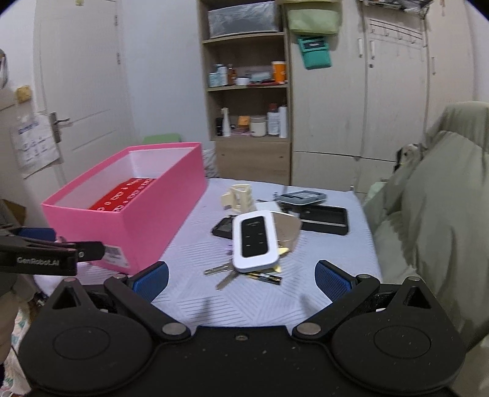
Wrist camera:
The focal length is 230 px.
Relative to the camera, the white charger block at (x=255, y=245) sits at a depth of 30.6 centimetres.
The estimated width of the white charger block at (x=255, y=245) is 6.1 centimetres.
From the lens, the pink box is about 28.2 centimetres away.
